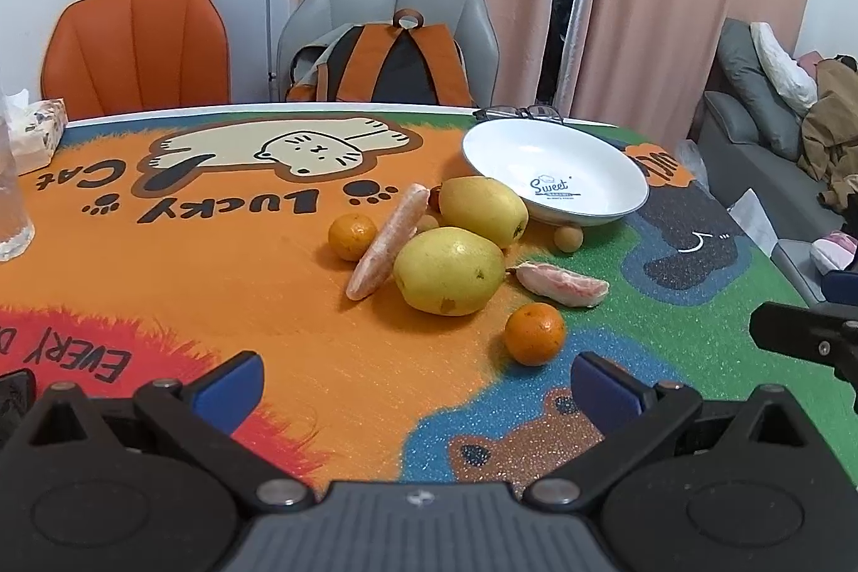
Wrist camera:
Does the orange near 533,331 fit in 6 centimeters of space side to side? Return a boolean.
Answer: true
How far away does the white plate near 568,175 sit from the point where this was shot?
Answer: 20 inches
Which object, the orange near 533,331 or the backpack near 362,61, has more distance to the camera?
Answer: the backpack
